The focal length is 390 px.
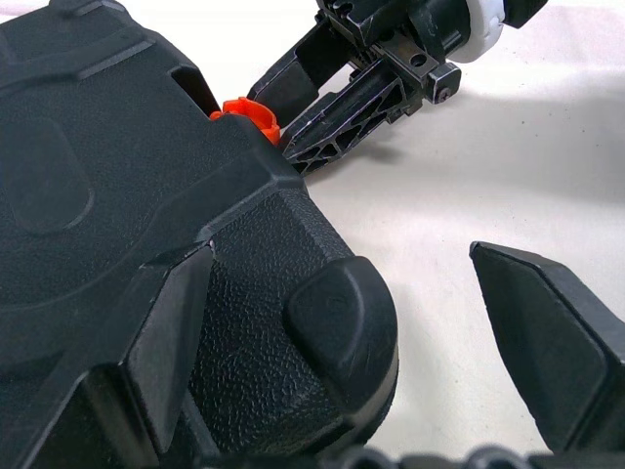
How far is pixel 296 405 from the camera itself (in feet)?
0.273

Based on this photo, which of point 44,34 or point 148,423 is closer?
point 148,423

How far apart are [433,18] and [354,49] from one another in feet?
0.118

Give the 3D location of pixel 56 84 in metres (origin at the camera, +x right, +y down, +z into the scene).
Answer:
(-0.097, -0.057, 0.144)

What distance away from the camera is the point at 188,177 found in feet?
0.383

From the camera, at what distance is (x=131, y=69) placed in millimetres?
146

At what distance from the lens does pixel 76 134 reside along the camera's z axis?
12.9cm

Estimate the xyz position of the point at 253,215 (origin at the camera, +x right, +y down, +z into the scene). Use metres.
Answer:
(-0.017, -0.006, 0.109)

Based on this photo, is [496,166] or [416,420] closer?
[416,420]

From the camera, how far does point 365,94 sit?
6.25 inches

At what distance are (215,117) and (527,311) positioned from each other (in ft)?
0.388

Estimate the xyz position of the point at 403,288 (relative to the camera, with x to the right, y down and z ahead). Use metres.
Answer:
(0.037, 0.022, 0.157)

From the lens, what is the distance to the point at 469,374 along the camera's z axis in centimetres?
13.8

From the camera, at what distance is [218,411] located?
84 mm

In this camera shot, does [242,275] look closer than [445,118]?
Yes

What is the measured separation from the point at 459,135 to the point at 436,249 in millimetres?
71

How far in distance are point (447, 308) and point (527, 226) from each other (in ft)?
0.183

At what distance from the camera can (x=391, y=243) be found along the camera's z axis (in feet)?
0.552

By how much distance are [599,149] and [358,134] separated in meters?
0.123

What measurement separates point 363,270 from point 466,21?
0.400 feet

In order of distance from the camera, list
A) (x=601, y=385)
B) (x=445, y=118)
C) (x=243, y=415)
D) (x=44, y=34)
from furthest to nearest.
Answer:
(x=445, y=118)
(x=44, y=34)
(x=243, y=415)
(x=601, y=385)

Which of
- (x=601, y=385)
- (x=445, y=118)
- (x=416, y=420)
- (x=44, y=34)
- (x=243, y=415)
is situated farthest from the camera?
(x=445, y=118)

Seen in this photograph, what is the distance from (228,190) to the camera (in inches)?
4.48
